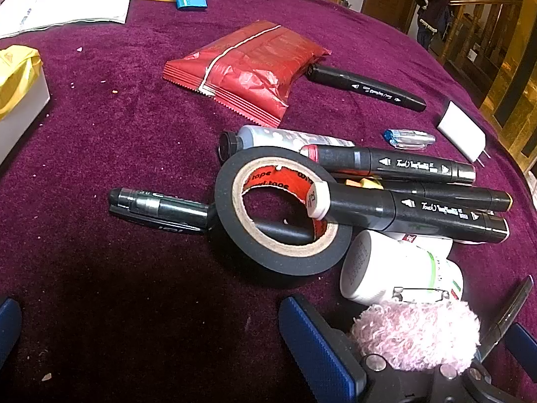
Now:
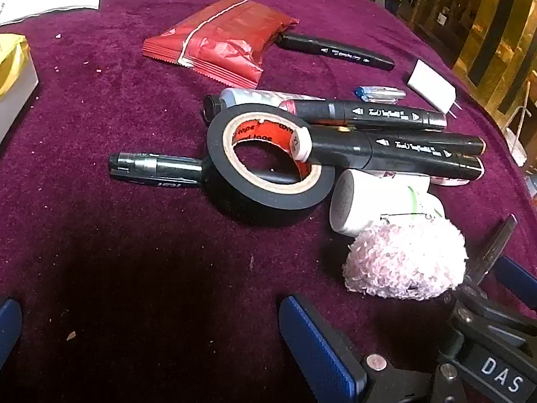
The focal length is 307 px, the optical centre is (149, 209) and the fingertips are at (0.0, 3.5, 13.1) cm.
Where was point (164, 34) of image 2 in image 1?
[188, 58]
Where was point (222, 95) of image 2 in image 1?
[240, 132]
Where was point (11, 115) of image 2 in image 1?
[16, 133]
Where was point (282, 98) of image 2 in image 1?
[305, 141]
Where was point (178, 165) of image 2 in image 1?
[183, 208]
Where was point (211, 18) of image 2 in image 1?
[239, 44]
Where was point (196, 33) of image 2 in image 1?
[220, 60]
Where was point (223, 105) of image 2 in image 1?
[240, 146]
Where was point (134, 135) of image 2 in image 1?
[141, 168]
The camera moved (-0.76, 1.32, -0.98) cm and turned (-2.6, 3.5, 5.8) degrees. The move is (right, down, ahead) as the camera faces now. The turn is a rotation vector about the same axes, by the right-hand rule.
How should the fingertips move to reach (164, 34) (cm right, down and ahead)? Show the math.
Same point in image 1: (188, 58)
Lens distortion: noticeable, but triangulation still works here
Corrected for the turn = (188, 58) rotated by (2.6, -3.5, -5.8) degrees = (153, 39)
Shift in x = 153 - 164 = -11 px
Pixels from centre = 153 - 149 = 4 px
Depth = (focal length * move right - pixels from centre * move ahead) / shift = (307 * (-0.76) - 4 * (-0.98)) / (-11) = (-233.32 - (-3.92)) / (-11) = -229.4 / (-11) = 20.9 cm
Right of the camera: about 1.2 cm
Down from the camera: about -13.5 cm
From the fingertips = (right, down, depth) - fingertips = (1.2, -13.5, 20.9) - (0.0, 3.5, 13.1) = (1.2, -17.0, 7.8) cm
Is that point where the fingertips would close? no
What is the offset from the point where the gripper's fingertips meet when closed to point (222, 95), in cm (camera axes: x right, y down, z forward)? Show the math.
Same point in image 1: (240, 132)
Lens distortion: too large to triangulate
Estimated depth: about 15.5 cm
Right of the camera: about 4.0 cm
Down from the camera: about -6.2 cm
From the fingertips = (right, down, depth) - fingertips = (4.0, -6.2, 15.5) - (0.0, 3.5, 13.1) = (4.0, -9.7, 2.4) cm
Is that point where the fingertips would close? no
